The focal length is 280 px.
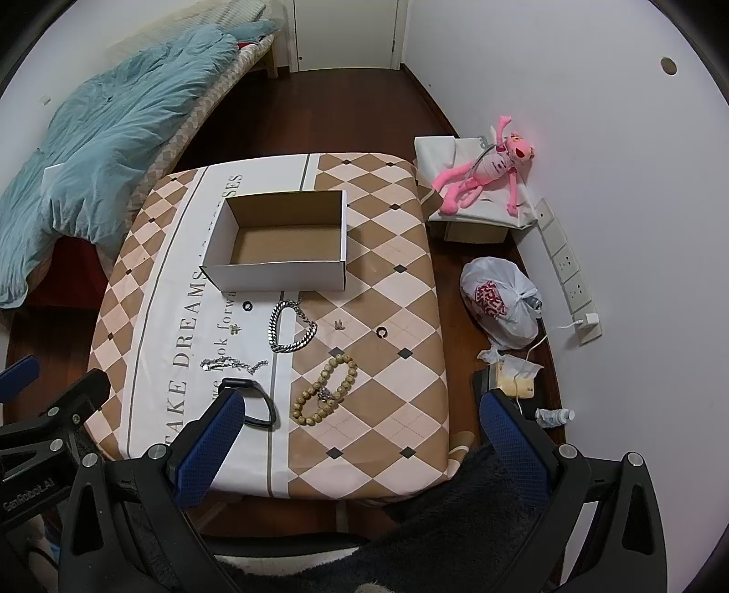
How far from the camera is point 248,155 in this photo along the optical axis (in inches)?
45.63

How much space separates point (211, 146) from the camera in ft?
3.94

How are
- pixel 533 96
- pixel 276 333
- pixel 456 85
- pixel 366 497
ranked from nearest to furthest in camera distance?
pixel 366 497 < pixel 276 333 < pixel 533 96 < pixel 456 85

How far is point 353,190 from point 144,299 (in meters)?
0.39

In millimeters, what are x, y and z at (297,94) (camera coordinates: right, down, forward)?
(-439, -1468, 1471)

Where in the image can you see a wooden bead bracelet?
[326,390]

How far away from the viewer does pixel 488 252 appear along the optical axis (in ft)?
3.08

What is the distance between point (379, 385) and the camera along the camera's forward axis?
0.32 m

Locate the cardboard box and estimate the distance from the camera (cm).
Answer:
(278,237), 39.9 cm

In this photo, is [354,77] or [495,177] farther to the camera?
[354,77]

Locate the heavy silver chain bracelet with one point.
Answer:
(292,326)

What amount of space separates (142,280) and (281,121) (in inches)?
55.06

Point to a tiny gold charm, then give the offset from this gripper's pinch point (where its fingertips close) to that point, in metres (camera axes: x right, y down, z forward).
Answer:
[235, 329], offset (-0.166, -0.011, 0.210)

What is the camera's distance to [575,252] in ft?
1.90

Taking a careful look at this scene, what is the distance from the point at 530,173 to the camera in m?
0.71

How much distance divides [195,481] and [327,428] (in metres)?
0.25

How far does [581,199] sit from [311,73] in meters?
2.26

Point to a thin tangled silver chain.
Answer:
(233,365)

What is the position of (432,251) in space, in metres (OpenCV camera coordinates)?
(0.244, -0.200, 0.937)

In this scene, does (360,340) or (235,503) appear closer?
(360,340)

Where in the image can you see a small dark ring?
(248, 304)

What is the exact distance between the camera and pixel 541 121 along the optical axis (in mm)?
572

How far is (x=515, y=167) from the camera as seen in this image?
0.73m
